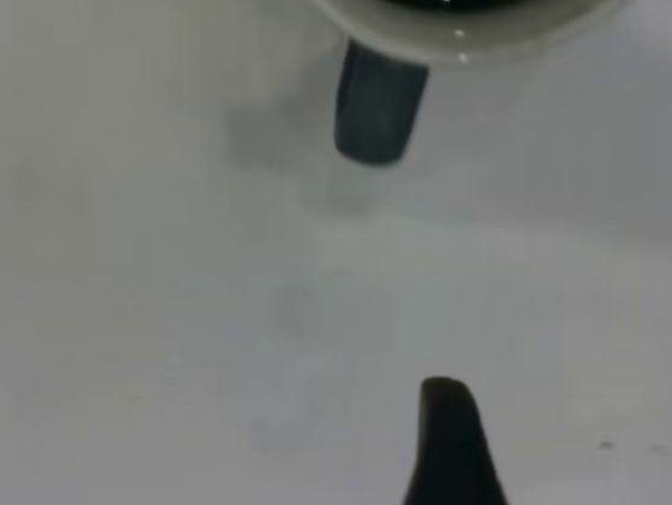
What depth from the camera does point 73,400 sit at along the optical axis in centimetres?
33.1

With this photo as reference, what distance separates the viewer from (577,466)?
33.1 centimetres

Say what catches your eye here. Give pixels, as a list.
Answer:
- handle (381, 108)

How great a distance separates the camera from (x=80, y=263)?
0.949 feet

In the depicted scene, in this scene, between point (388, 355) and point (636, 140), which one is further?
point (388, 355)

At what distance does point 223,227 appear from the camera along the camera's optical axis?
0.903 feet

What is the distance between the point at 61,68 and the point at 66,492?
0.22 metres

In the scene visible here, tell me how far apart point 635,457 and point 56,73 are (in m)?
0.28

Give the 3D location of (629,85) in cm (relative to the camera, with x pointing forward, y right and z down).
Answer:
(23.6, 9.3, -5.3)

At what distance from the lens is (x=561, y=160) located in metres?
0.25

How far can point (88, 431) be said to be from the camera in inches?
13.46

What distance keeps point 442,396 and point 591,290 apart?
0.18 meters

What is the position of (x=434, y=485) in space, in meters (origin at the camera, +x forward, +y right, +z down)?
(0.091, 0.012, 0.029)

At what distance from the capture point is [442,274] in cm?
28.0

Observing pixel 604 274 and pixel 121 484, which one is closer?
pixel 604 274

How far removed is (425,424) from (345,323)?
18.8 centimetres

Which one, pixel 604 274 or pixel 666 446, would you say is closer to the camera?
pixel 604 274

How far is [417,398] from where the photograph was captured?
316 mm
